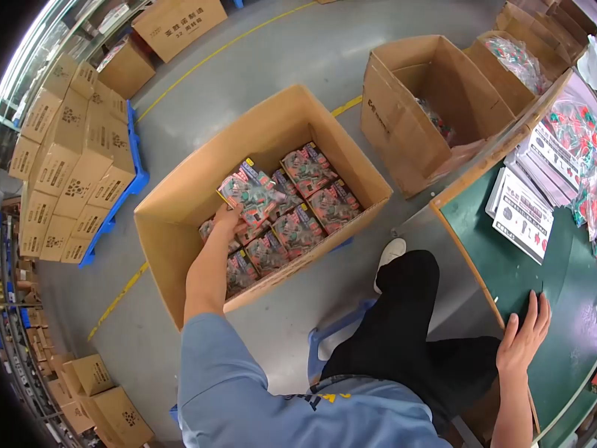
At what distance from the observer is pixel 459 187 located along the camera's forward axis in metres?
0.250

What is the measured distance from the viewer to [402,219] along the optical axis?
1090 mm

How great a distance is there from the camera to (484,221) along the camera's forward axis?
0.273m

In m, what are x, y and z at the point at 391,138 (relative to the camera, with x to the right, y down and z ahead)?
(0.353, -0.334, 0.798)

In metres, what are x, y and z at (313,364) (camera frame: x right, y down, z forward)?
(0.041, 0.515, 0.734)

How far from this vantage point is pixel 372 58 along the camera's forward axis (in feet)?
2.001

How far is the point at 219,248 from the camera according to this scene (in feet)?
1.696

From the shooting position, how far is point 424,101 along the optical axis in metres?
0.942

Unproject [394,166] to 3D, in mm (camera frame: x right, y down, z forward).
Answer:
(423, -256, 937)

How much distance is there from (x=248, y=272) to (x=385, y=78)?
83.6 centimetres

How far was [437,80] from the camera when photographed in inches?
31.54

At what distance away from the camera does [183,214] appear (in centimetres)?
67.1

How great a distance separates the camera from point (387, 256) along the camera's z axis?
3.302ft
